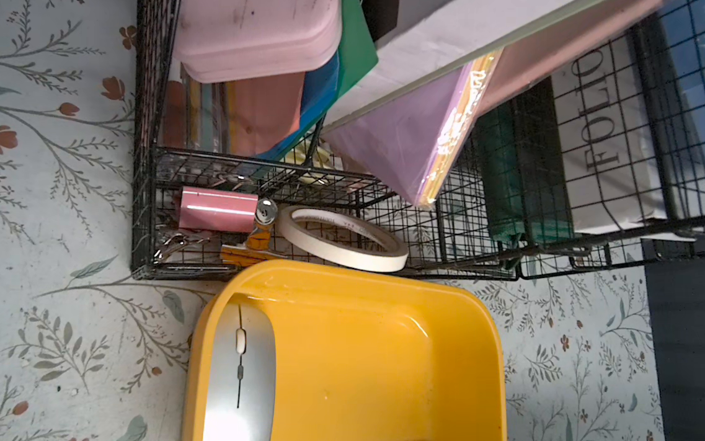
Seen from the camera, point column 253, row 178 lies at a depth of 251 millimeters.
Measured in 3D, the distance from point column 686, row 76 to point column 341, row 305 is 229 millimeters.
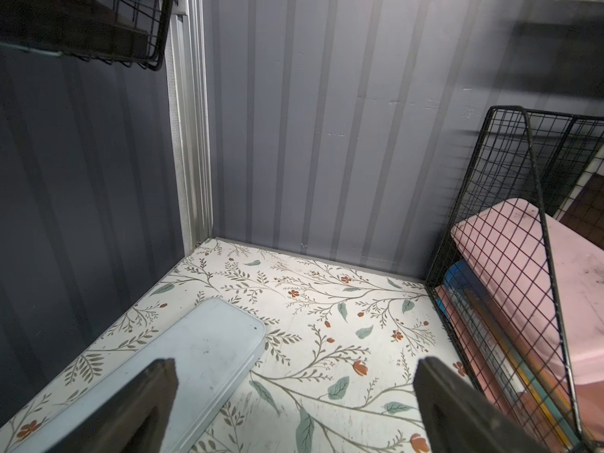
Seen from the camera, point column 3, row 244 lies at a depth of 208 millimeters.
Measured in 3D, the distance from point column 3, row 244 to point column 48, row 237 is 35 millimeters.
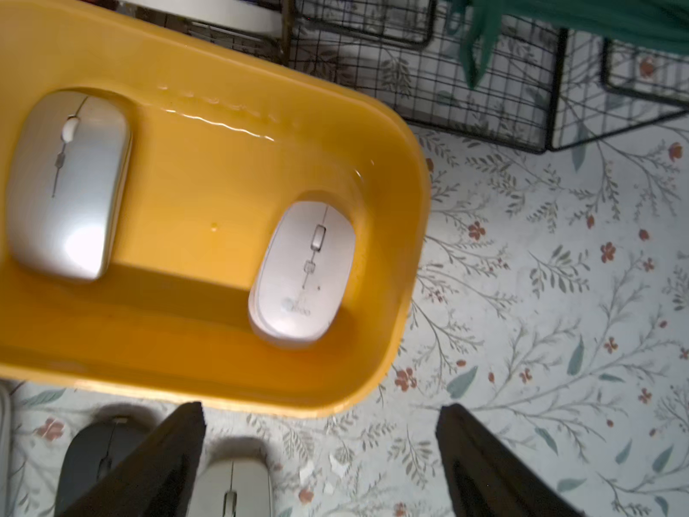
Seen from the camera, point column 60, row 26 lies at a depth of 124 millimeters.
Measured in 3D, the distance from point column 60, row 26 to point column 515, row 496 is 232 millimeters.
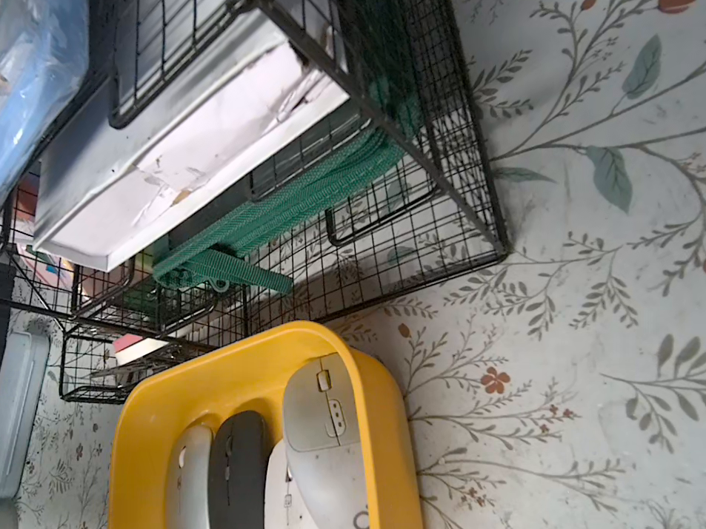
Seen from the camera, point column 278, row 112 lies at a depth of 190 millimeters.
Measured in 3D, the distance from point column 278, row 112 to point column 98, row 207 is 93 millimeters.
